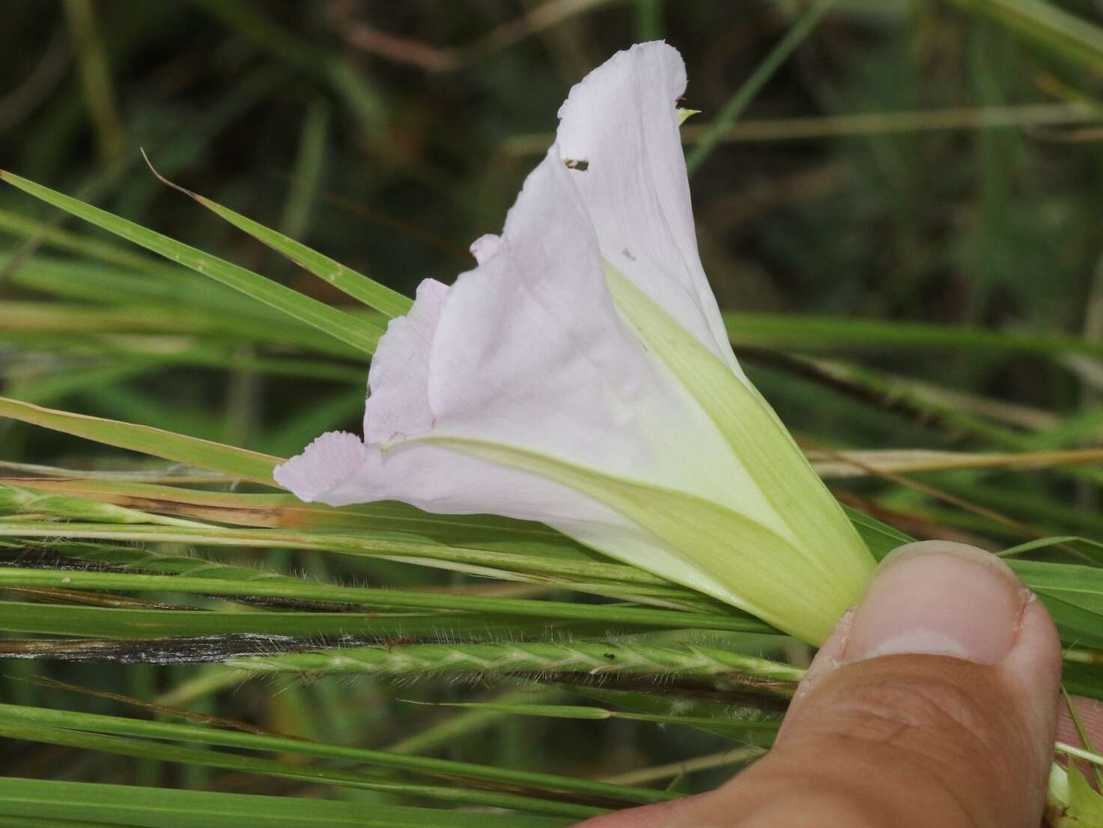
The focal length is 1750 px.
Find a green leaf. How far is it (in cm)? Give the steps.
Position in the image: (313, 262)
Opposite edges: (166, 182), (405, 311)
Size in pixels = sqrt((405 - 166)**2 + (311 - 182)**2) = 272 px
Real size ~ 2.7 cm
Depth = focal length * real size / size in pixels = 1750 * 2.7 / 272 = 17.4 cm
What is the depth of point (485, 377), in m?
0.151
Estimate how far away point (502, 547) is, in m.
0.177
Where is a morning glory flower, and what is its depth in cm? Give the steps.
Position in the image: (598, 383)
Opposite edges: (502, 231), (810, 641)
Size in pixels = sqrt((810 - 502)**2 + (641 - 231)**2) = 513 px
Real size ~ 4.8 cm
Depth = focal length * real size / size in pixels = 1750 * 4.8 / 513 = 16.4 cm
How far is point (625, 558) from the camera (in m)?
0.171
